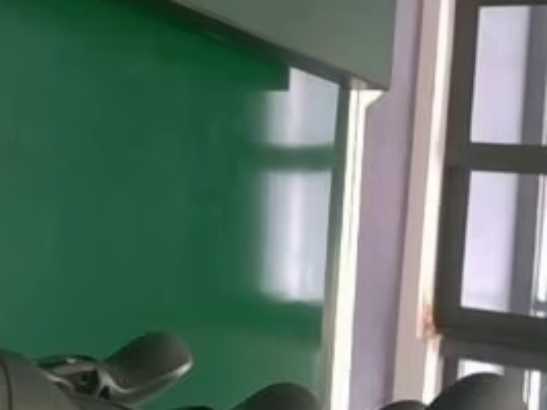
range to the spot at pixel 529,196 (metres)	2.8
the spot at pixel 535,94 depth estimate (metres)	2.8
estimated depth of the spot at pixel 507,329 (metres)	2.7
